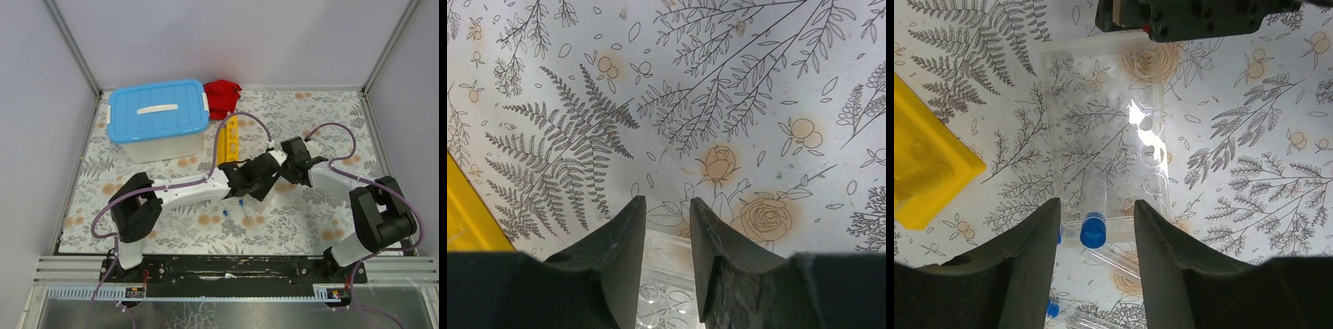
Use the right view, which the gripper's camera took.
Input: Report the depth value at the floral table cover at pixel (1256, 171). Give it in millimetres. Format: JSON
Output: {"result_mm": 229}
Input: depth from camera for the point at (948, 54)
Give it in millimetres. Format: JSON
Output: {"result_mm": 208}
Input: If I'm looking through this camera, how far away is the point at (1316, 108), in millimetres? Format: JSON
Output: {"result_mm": 221}
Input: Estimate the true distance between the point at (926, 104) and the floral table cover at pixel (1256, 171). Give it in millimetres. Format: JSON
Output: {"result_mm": 254}
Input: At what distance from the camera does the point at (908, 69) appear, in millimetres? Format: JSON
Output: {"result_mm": 209}
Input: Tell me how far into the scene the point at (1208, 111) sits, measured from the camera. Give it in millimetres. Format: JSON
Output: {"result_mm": 220}
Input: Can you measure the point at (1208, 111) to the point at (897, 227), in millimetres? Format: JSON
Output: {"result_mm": 262}
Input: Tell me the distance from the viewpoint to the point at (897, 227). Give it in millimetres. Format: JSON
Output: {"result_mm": 230}
